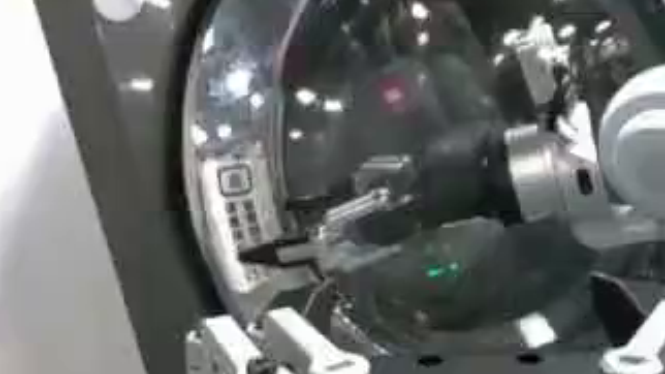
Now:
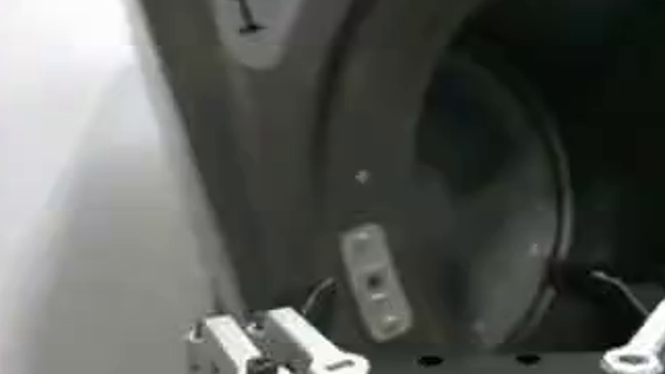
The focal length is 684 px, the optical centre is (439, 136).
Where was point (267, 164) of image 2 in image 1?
[123, 108]
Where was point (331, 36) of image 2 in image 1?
out of view
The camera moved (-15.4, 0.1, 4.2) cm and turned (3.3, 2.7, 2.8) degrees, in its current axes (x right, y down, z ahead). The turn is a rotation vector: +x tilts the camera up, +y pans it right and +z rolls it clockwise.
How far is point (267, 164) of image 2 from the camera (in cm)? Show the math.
In image 1: (123, 108)
Lens distortion: small
Without the rotation = (123, 108) rotated by (-3.3, -2.7, -2.8) degrees = (83, 164)
Disparity in x = 83 - 267 = -184 px
Pixels from centre = 83 - 439 = -356 px
Depth = (focal length * move right - pixels from centre * move ahead) / disparity = (684 * (-15.4) - (-356) * 4.2) / (-184) = (-10533.6 - (-1495.2)) / (-184) = -9038.4 / (-184) = 49.1 cm
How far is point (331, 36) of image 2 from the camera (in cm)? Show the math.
In image 1: out of view, so can't triangulate
Depth: about 50.7 cm
